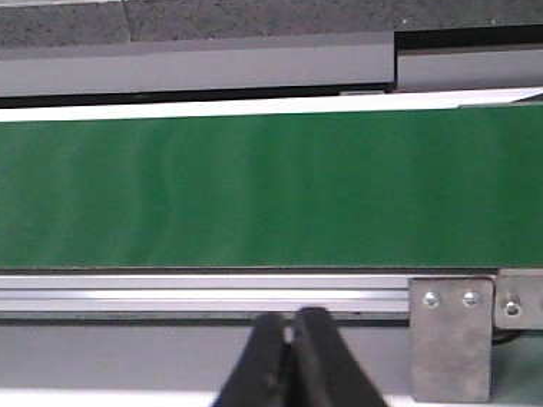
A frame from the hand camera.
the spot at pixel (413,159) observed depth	14.3in
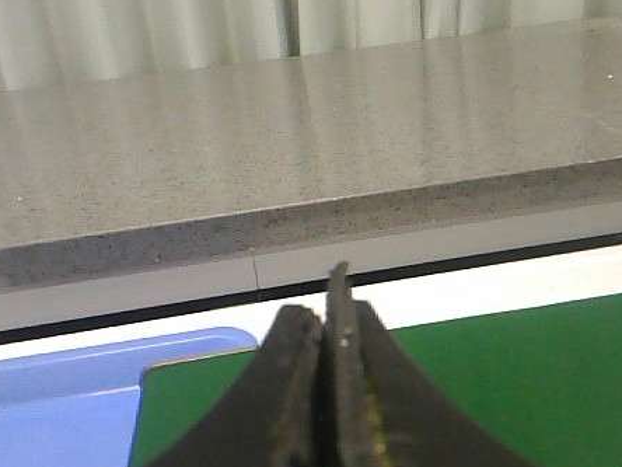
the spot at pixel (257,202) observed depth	25.3in
